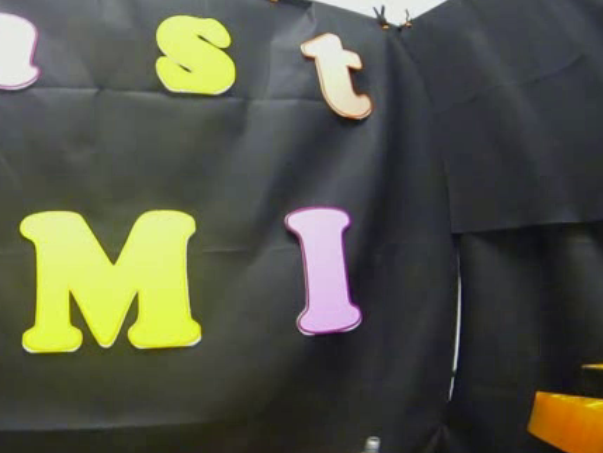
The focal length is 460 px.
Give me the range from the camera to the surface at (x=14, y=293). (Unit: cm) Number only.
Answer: 61.3
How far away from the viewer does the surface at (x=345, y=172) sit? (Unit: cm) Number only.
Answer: 103.4
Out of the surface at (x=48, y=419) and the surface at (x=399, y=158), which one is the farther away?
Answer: surface at (x=399, y=158)
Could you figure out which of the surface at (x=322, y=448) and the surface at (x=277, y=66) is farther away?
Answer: surface at (x=277, y=66)
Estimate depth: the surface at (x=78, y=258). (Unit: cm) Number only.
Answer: 69.0
